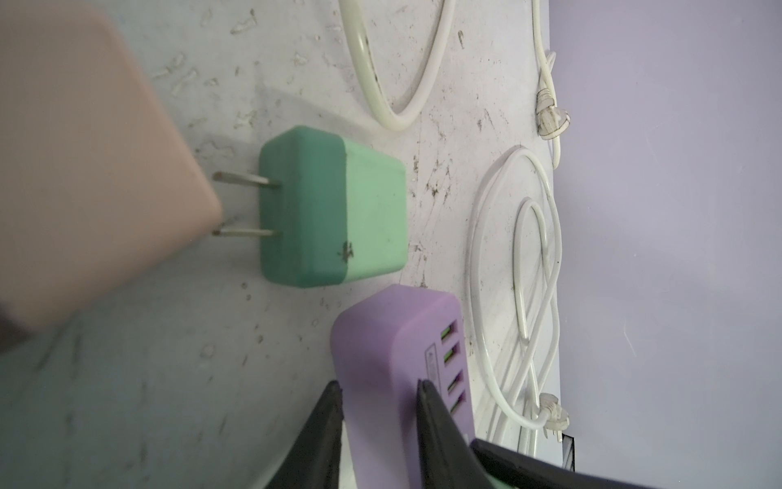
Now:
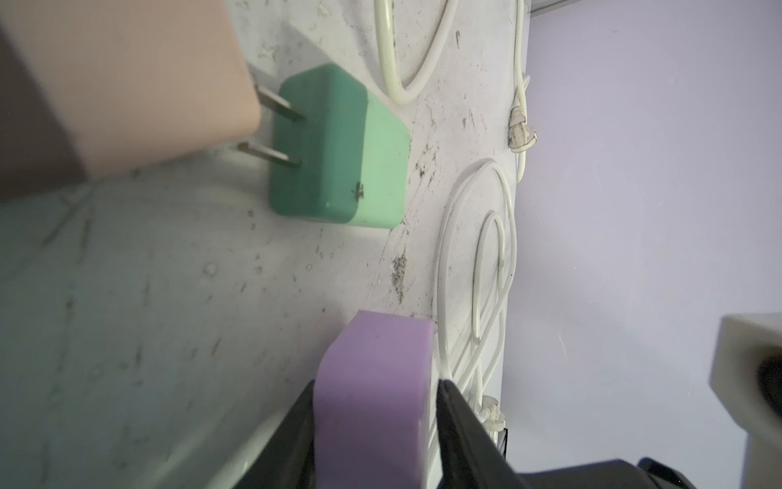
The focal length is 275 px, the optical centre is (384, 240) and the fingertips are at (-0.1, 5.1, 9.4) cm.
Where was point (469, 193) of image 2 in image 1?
[496, 197]
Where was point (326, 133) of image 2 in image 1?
[304, 201]
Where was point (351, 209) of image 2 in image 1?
[341, 271]
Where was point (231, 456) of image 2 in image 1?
out of view
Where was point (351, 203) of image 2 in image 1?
[339, 266]
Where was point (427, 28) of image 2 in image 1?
[423, 39]
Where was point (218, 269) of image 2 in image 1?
[217, 349]
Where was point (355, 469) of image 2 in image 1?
out of view
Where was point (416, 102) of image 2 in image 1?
[419, 120]
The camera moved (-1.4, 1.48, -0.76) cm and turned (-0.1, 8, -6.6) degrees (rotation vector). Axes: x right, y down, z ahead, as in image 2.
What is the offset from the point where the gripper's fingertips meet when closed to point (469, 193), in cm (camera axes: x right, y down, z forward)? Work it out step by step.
Match in image 1: (496, 197)
Lens distortion: small, but non-square pixels can throw off triangulation
Depth ≈ 23.3 cm
Right of the camera ≈ 7.3 cm
Down from the camera ≈ -3.7 cm
From the fingertips = (right, down, depth) − fingertips = (7.3, -3.7, 23.3) − (-0.1, 5.1, 9.4) = (7.4, -8.8, 13.9) cm
Between the fingers? no
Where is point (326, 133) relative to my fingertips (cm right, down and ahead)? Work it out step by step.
Match in image 1: (304, 201)
Lens distortion: small
With the camera's turn undone = (304, 201) rotated by (0.1, -8, 6.6) degrees = (266, 187)
Disparity in x = 266 − 326 = -60 px
Pixels from centre = 266 − 384 = -118 px
Depth = (focal length × move right − pixels from centre × move ahead) / disparity = (275 × (-1.4) − (-118) × (-0.76)) / (-60) = (-385 − 89.68) / (-60) = -474.68 / (-60) = 7.9 cm
Right of the camera ≈ -1.6 cm
Down from the camera ≈ -2.9 cm
From the fingertips = (right, down, depth) − fingertips = (-1.6, -2.9, 7.9) − (-0.1, 5.1, 9.4) = (-1.5, -8.0, -1.5) cm
Between the fingers? no
